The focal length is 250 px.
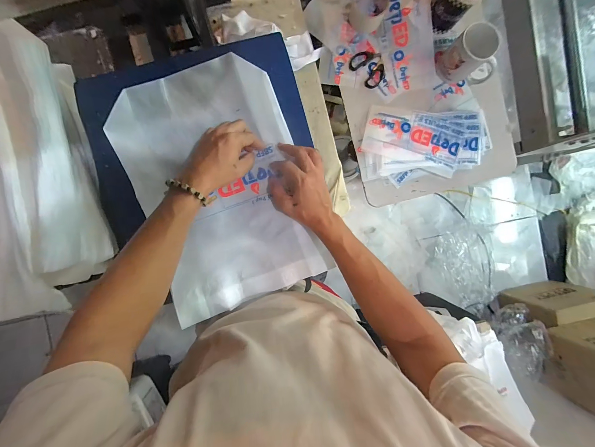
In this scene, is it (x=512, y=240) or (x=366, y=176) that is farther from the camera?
(x=512, y=240)

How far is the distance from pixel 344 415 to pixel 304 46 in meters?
0.681

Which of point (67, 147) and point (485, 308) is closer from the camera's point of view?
point (67, 147)

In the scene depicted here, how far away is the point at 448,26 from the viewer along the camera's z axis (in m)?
0.580

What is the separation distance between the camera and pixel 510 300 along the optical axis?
1.350 metres

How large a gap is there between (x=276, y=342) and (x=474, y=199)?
1.455 meters

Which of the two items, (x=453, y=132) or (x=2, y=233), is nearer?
(x=2, y=233)

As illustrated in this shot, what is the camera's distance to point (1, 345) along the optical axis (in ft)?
4.365

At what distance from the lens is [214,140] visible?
37.3 centimetres

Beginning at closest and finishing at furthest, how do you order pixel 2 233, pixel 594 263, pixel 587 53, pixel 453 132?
pixel 2 233 → pixel 453 132 → pixel 587 53 → pixel 594 263

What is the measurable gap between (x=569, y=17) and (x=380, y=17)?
1.606 ft

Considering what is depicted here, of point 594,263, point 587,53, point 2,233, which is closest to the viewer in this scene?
point 2,233

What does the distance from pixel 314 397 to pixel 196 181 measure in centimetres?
30.3

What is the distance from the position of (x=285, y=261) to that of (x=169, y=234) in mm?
205

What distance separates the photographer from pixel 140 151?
430 millimetres

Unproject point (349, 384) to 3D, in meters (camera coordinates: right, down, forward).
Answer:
(0.052, 0.159, 0.248)

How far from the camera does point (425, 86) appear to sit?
23.56 inches

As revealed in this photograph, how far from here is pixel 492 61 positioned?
54.3 cm

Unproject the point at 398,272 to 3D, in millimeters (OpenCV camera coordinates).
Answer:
(562, 271, 1391)

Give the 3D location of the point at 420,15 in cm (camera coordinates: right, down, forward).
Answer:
(28.3, -47.7, 57.4)

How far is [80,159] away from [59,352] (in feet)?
1.165

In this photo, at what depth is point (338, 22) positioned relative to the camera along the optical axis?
1.912ft

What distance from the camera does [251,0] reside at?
0.577 meters
